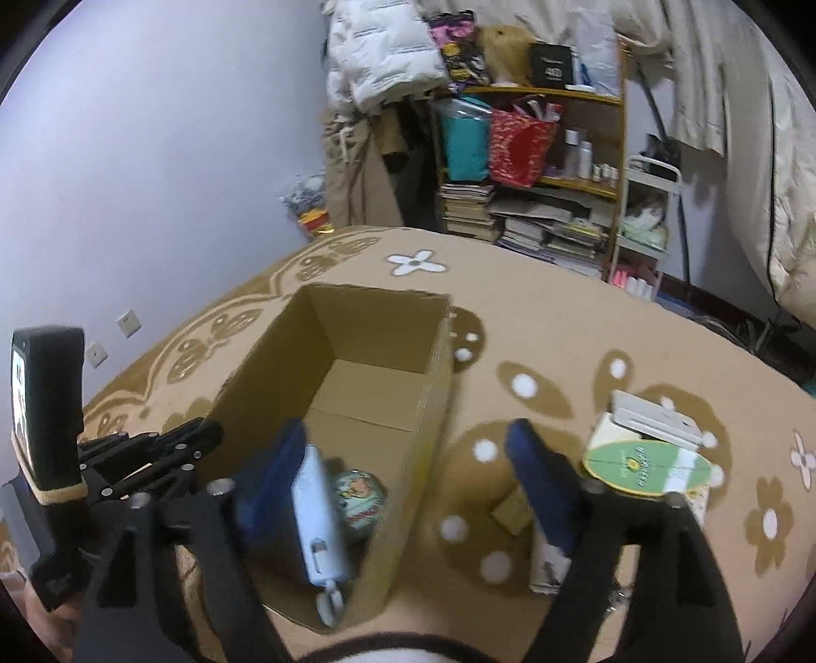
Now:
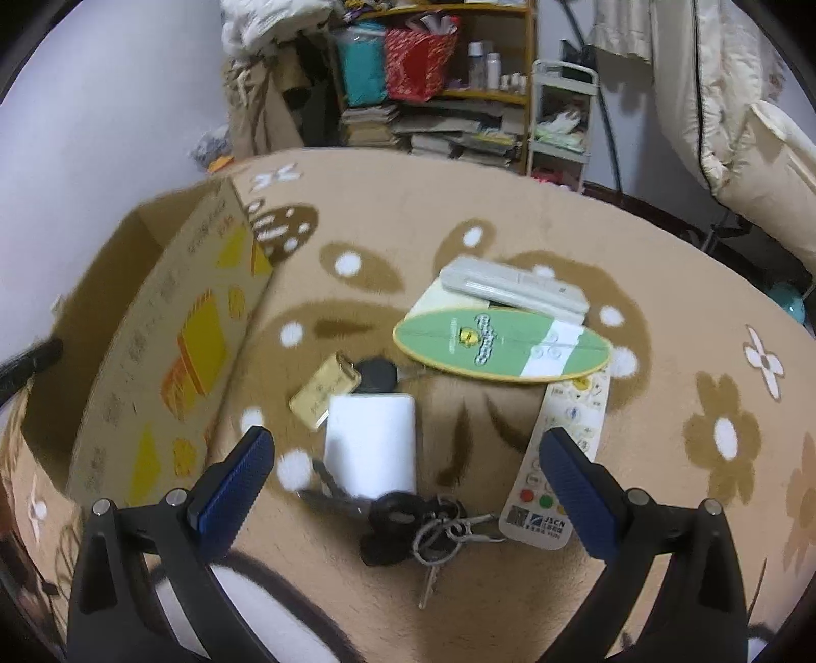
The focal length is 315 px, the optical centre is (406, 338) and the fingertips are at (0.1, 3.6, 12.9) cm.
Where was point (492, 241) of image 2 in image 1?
[632, 374]
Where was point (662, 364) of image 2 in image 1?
[737, 474]
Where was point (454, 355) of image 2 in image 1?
[625, 478]
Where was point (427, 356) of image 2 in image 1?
[608, 480]
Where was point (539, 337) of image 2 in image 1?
[672, 462]
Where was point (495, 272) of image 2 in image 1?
[646, 410]
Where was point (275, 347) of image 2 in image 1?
[471, 461]
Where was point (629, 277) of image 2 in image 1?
[720, 404]
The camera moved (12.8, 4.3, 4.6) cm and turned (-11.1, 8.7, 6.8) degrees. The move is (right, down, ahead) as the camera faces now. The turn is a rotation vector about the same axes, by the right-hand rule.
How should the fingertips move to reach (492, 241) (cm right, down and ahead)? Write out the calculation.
Same point in image 1: (632, 374)
Lens distortion: too large to triangulate
Depth ≈ 28.0 cm
Right of the camera ≈ 8.1 cm
Down from the camera ≈ -9.2 cm
From the fingertips = (right, down, depth) − fingertips = (8.1, -9.2, 28.0) − (0.1, 3.6, 12.9) = (8.0, -12.8, 15.1) cm
Between the fingers? no
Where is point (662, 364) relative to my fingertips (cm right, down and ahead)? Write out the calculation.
Same point in image 1: (737, 474)
Lens distortion: too large to triangulate
Depth ≈ 18.2 cm
Right of the camera ≈ 19.7 cm
Down from the camera ≈ 2.0 cm
From the fingertips = (right, down, depth) − fingertips = (19.7, 2.0, 18.2) − (0.1, 3.6, 12.9) = (19.6, -1.6, 5.3) cm
Between the fingers? no
